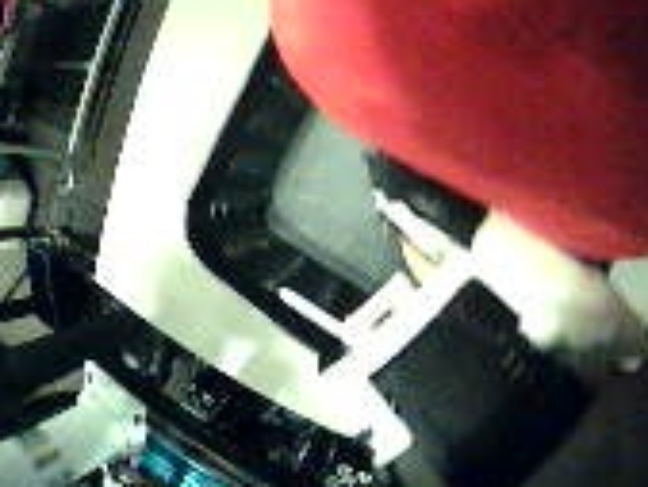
Is the surface at (x=21, y=208) in excess of 900 millimetres from the lens?
(A) No
(B) Yes
-> B
Is the surface at (x=312, y=293) in excess of 200 millimetres from the lens?
(A) No
(B) Yes
-> B
Is the surface at (x=262, y=389) in excess of 600 millimetres from the lens?
(A) Yes
(B) No
-> B
Is the surface at (x=70, y=304) in excess of 600 millimetres from the lens?
(A) No
(B) Yes
-> B
Is the surface at (x=178, y=255) in excess of 200 millimetres from the lens?
(A) No
(B) Yes
-> B
Is the surface at (x=97, y=1) in excess of 500 millimetres from the lens?
(A) No
(B) Yes
-> B
Along the viewing direction, how far away is the surface at (x=74, y=178)?
(A) 1149 millimetres
(B) 441 millimetres
(C) 1855 millimetres
(D) 712 millimetres
-> A
Tell me how far it is between the surface at (x=21, y=208) and the surface at (x=262, y=389).
(A) 1923 millimetres
(B) 1040 millimetres
-> A
